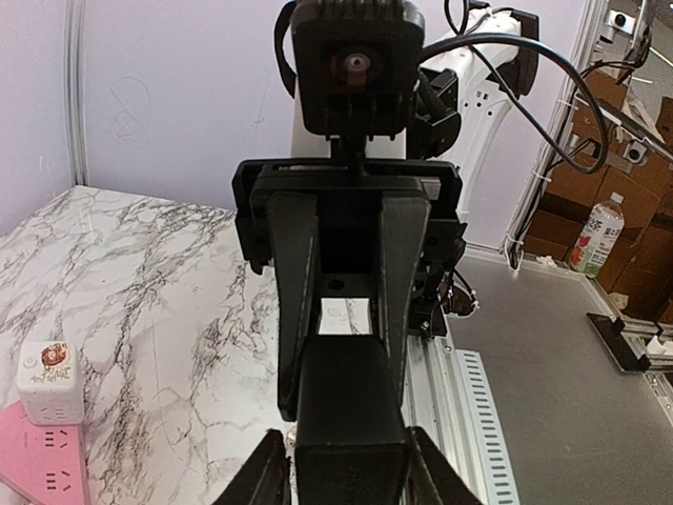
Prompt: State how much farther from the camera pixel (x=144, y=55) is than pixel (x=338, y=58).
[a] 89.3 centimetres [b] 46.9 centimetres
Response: b

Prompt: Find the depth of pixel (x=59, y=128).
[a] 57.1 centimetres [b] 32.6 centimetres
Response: a

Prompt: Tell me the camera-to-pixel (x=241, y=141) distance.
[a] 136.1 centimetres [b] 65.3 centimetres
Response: b

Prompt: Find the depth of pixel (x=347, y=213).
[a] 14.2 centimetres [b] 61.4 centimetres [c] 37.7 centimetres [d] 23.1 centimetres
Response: a

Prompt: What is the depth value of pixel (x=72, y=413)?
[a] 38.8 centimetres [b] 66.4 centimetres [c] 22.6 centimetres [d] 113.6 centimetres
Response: c

